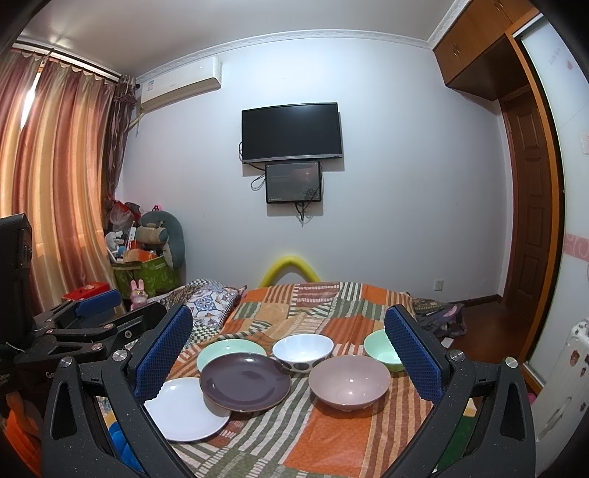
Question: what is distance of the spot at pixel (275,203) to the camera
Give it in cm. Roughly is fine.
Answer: 168

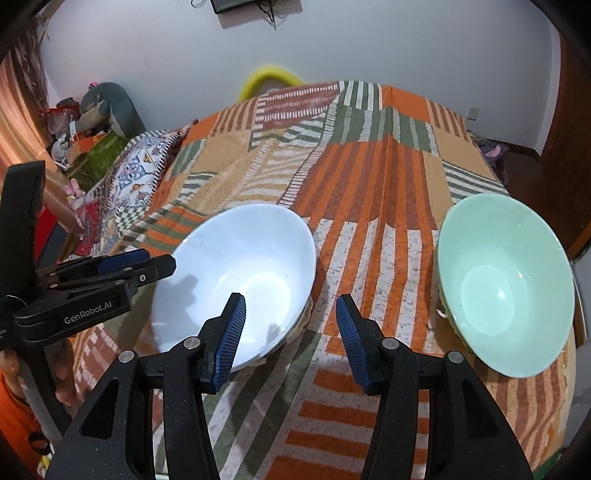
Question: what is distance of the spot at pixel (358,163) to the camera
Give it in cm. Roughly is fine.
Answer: 28

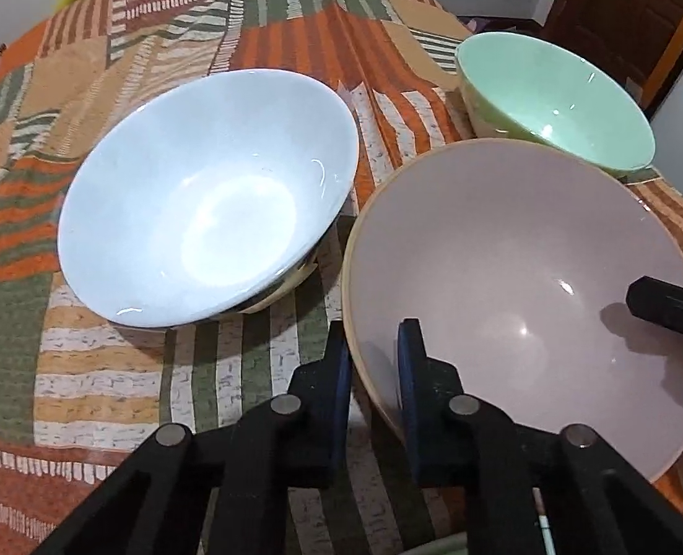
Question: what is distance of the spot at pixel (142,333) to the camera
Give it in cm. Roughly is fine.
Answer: 16

